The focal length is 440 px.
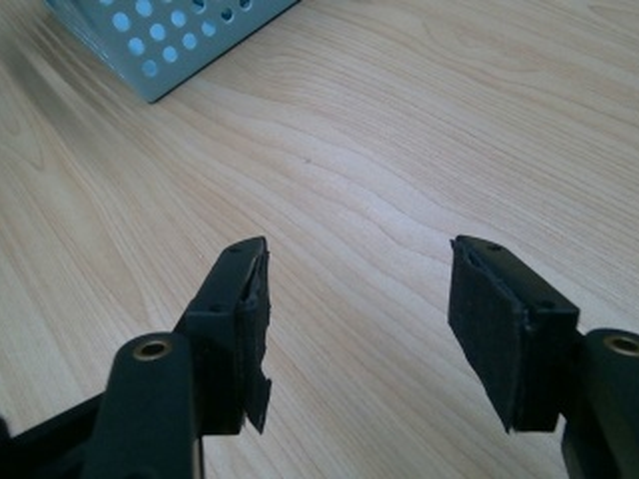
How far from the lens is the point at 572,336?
68mm

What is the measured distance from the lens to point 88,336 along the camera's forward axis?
0.20 metres

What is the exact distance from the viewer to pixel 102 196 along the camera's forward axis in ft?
0.81

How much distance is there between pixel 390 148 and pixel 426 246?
0.198ft

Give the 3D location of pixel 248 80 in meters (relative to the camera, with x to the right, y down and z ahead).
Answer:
(-0.045, -0.100, 0.274)

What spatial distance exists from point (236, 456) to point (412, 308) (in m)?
0.09

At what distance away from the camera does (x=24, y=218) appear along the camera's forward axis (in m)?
0.25

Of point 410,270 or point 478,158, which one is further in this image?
point 478,158

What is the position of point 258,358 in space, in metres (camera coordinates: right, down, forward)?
(-0.011, 0.022, 0.080)

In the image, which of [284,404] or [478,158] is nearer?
[284,404]

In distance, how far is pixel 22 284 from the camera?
227mm

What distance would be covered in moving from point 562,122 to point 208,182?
0.606 feet

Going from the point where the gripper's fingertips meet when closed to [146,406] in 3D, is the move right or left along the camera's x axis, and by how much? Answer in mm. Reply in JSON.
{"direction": "left", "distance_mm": 32}

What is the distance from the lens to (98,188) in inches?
9.91

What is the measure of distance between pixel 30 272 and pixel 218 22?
17.9cm

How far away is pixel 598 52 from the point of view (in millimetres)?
231

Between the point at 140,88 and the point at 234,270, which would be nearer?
the point at 234,270

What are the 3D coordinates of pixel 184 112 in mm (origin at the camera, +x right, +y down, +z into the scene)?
(-84, -79, 270)

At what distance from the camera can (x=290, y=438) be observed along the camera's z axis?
6.48 inches

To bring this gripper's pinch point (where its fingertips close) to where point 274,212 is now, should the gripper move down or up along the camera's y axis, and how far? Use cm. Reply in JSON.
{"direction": "up", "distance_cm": 2.0}

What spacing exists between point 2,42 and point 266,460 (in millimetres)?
397

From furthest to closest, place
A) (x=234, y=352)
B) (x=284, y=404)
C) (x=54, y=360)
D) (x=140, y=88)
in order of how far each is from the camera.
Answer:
(x=140, y=88) → (x=54, y=360) → (x=284, y=404) → (x=234, y=352)

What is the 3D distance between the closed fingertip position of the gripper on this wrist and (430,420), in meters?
0.08

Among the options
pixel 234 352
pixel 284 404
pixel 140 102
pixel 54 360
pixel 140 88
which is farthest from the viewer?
pixel 140 102

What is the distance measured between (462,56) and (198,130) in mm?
160

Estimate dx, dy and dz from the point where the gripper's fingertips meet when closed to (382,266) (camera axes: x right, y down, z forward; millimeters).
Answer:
(18, 6, 81)

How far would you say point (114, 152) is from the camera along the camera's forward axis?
0.27 metres
